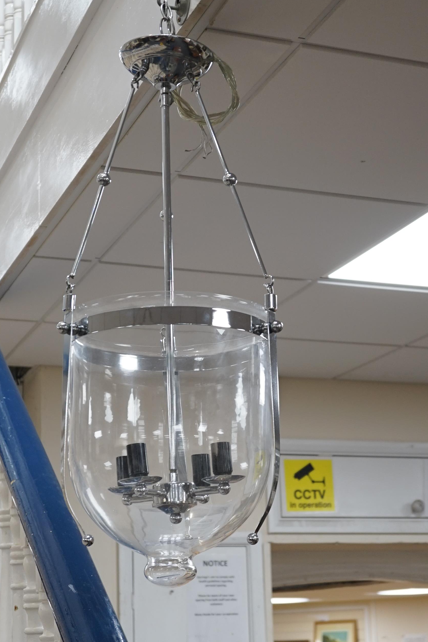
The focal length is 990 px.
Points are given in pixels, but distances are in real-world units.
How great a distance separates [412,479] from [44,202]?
2.35 meters

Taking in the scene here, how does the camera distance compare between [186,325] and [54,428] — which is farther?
[54,428]

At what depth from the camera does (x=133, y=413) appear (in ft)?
4.06

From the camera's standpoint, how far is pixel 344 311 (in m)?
3.22

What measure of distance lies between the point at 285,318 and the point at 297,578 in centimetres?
151

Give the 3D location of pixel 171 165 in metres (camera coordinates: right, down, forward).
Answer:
(-0.09, -0.34, 2.17)

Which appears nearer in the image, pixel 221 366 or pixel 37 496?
pixel 221 366

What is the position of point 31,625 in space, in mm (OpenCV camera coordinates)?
(-345, 576, 1852)

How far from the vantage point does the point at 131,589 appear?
3.71m

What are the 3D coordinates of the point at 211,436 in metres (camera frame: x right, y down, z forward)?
(0.00, 0.15, 1.24)

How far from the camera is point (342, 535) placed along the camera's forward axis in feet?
13.3

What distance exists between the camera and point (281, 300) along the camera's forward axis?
3095mm

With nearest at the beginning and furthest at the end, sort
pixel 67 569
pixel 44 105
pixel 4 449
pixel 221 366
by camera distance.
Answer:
pixel 221 366 < pixel 67 569 < pixel 4 449 < pixel 44 105

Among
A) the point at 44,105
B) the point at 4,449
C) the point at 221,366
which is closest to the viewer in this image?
the point at 221,366

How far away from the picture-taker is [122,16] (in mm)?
1969

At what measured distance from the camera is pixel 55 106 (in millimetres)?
2407

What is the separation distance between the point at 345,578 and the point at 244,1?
3237mm

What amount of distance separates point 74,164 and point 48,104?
330 mm

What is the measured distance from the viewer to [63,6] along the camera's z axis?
232cm

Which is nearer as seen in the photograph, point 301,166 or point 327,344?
point 301,166

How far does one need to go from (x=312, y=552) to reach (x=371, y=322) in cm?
139

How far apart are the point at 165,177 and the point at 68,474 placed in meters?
0.44

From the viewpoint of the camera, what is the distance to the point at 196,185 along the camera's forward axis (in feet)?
7.42
